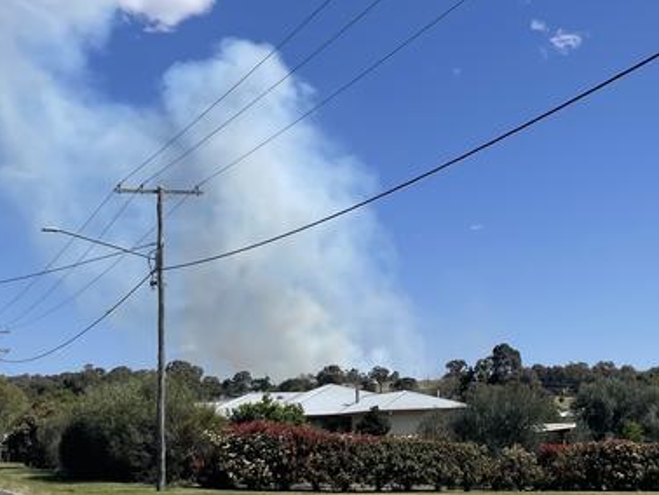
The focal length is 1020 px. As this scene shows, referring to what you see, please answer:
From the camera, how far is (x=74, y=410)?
1753 inches

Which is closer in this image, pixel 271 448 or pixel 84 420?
pixel 271 448

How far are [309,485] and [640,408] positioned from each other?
32365 mm

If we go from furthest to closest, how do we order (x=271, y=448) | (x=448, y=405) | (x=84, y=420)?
(x=448, y=405) → (x=84, y=420) → (x=271, y=448)

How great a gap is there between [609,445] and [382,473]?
27.1 ft

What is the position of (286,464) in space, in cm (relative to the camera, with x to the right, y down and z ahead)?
(-137, 701, 3298)

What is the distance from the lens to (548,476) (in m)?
35.4

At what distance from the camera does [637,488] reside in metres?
35.1

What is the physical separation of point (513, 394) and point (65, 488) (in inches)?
930

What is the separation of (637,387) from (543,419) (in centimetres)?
1664

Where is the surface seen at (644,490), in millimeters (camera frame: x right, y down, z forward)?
(11024, 8547, 34882)

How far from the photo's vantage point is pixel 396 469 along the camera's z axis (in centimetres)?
3401

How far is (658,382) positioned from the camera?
228 feet

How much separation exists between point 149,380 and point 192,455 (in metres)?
6.32

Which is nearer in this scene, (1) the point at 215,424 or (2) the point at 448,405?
(1) the point at 215,424

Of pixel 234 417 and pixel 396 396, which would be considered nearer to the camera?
pixel 234 417

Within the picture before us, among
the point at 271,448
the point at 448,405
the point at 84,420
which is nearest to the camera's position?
the point at 271,448

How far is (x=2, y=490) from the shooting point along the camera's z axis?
107ft

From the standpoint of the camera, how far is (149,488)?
33.3 m

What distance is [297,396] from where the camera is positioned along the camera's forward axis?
260 ft

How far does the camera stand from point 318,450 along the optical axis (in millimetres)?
33131

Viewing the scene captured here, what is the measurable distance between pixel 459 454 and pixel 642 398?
30309 millimetres

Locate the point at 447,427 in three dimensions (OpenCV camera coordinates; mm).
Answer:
(5778, 8891, 49755)
